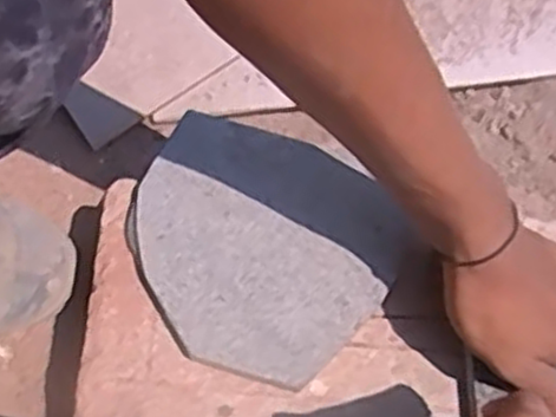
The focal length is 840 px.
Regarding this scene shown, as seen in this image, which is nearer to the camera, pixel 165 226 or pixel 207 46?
pixel 165 226

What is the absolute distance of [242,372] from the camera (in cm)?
48.4

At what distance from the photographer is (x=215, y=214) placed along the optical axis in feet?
1.672

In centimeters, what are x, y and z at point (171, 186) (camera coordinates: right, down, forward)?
(-6.5, -1.4, 51.5)

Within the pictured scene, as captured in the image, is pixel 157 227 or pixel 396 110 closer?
pixel 396 110

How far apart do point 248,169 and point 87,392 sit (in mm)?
165

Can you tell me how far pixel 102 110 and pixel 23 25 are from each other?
16.93 inches

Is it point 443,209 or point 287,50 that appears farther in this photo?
point 443,209

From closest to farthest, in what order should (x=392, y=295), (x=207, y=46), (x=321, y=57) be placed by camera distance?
(x=321, y=57)
(x=392, y=295)
(x=207, y=46)

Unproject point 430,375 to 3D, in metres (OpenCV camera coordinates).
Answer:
(0.086, 0.096, 0.504)

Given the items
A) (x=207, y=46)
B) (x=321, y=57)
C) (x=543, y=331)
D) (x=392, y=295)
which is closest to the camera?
(x=321, y=57)

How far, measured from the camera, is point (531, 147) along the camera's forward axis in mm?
691

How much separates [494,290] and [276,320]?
0.393 feet

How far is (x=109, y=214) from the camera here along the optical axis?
52.3cm

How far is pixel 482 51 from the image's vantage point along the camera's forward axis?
69.0 cm

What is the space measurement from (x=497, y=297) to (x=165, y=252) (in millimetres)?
184

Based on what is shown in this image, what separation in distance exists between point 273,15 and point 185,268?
20.0 centimetres

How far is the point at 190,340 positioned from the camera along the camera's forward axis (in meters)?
0.477

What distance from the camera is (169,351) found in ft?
1.599

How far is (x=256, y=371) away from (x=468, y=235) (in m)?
0.141

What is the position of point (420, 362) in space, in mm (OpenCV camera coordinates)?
(82, 89, 507)

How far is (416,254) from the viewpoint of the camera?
52.2 cm

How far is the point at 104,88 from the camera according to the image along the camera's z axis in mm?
641
